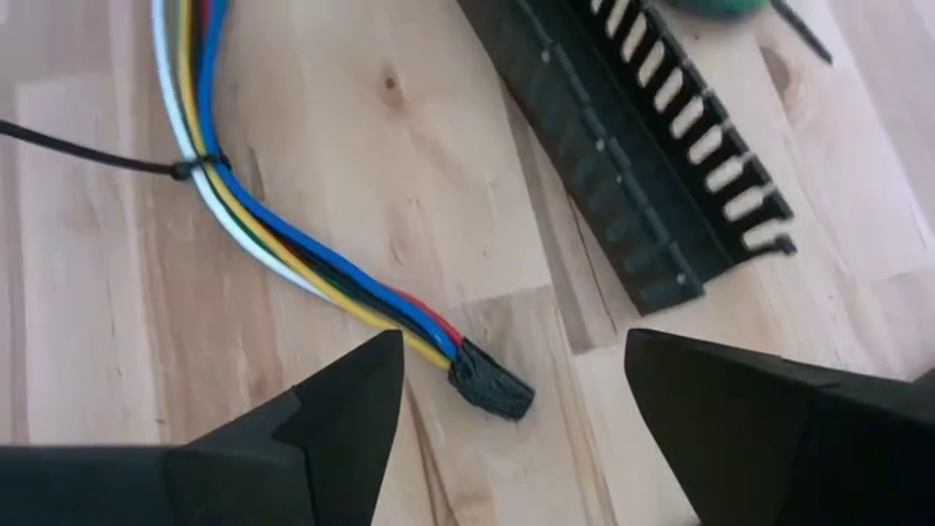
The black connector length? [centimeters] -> 3.6
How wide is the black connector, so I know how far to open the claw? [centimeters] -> 1.9
